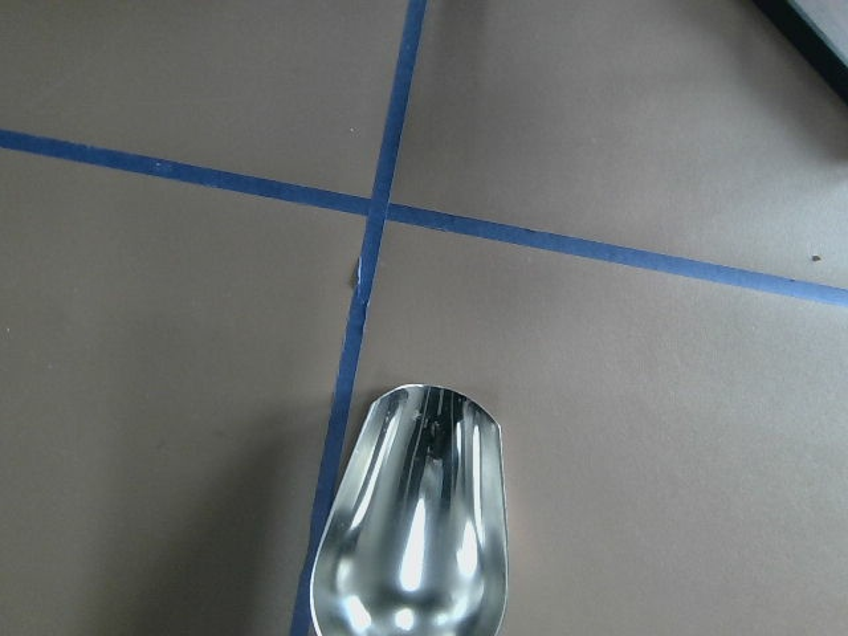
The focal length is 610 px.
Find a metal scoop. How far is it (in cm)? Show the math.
Pixel: (411, 562)
Edge pixels: (331, 510), (504, 510)
Apparent span = 504 - 331 = 173 px
Real span ≈ 9.2 cm
Distance from the camera = focal length * real span / apparent span = 610 * 9.2 / 173 = 32.4 cm
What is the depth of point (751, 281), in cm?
36.3
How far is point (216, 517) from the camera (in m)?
0.34
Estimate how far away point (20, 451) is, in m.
0.33
